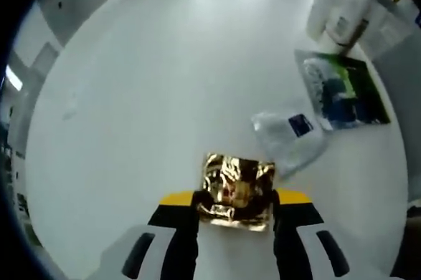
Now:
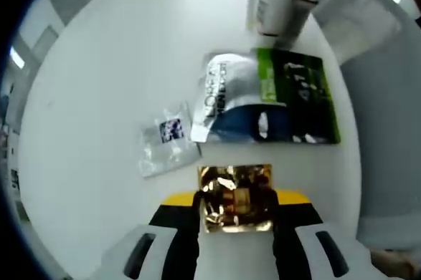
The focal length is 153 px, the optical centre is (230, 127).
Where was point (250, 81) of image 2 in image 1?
[337, 81]
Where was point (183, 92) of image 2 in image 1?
[294, 90]
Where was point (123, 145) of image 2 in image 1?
[241, 150]
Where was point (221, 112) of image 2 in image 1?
[331, 107]
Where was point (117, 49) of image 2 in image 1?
[178, 46]
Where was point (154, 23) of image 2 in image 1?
[215, 22]
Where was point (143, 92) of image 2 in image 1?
[248, 89]
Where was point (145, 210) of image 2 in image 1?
hidden
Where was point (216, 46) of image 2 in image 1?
[300, 50]
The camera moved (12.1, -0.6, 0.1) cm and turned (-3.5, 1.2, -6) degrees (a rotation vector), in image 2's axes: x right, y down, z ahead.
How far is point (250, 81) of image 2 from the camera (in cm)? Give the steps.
Same point in image 1: (337, 81)
Lens distortion: too large to triangulate
Estimated depth ~ 15.4 cm
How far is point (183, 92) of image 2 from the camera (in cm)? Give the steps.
Same point in image 1: (294, 90)
Lens distortion: too large to triangulate
Estimated depth ~ 15.2 cm
